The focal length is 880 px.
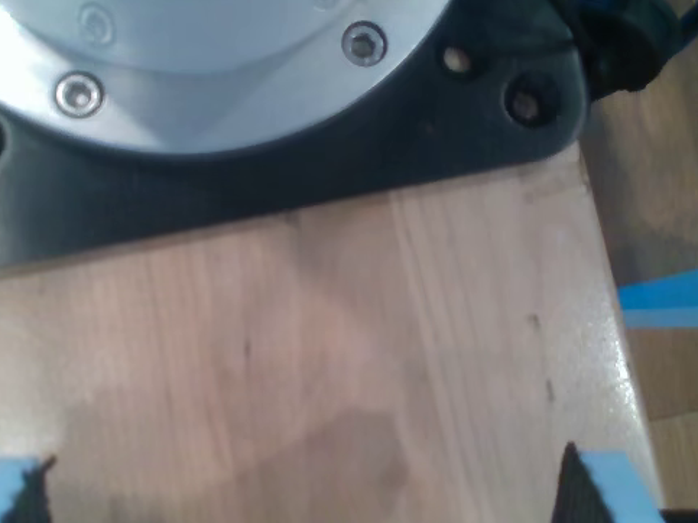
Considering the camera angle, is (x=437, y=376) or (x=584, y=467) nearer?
(x=584, y=467)

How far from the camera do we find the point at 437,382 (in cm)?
18.6

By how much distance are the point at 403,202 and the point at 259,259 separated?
3.3 centimetres

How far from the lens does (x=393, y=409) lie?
0.185 m

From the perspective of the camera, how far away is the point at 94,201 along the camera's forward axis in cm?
17.4

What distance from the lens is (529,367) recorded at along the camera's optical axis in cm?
18.9

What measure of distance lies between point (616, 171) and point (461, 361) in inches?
36.50

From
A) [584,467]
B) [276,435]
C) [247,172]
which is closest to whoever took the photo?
[584,467]

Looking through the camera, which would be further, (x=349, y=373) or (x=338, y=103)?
(x=349, y=373)

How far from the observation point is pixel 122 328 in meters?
0.178

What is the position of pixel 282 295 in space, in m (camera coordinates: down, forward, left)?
(0.007, 0.183, 0.014)

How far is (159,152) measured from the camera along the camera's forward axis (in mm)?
157

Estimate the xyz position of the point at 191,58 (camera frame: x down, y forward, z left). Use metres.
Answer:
(-0.028, 0.123, 0.022)

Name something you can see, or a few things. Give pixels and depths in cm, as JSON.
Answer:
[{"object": "bare wooden counter", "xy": [340, 377], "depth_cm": 18.4}]

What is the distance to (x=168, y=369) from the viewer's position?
0.586ft

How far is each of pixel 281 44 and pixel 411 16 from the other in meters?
0.045

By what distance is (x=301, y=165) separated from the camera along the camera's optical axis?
6.37 inches

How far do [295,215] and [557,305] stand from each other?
59mm
